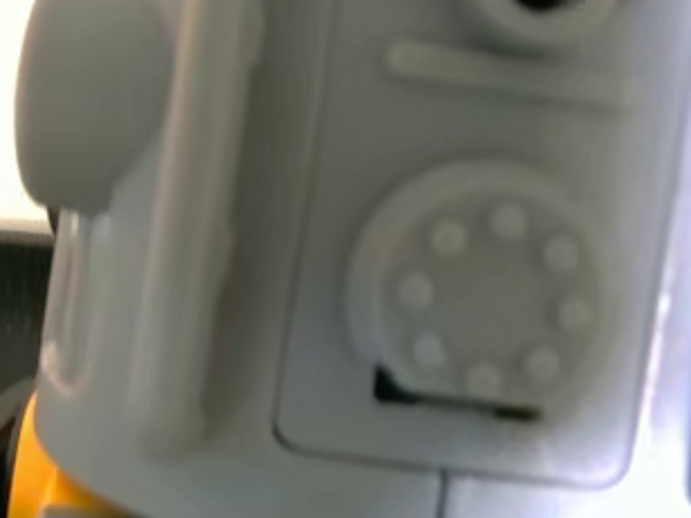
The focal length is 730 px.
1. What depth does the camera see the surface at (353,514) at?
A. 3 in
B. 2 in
B. 2 in
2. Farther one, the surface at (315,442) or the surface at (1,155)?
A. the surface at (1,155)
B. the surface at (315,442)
A. the surface at (1,155)
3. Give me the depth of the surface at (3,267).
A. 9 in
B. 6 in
A. 9 in
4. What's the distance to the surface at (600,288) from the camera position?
2 in
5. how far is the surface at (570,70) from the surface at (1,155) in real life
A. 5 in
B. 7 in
A. 5 in
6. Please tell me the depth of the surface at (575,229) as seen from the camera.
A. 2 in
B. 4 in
A. 2 in
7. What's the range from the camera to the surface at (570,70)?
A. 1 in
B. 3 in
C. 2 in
C. 2 in
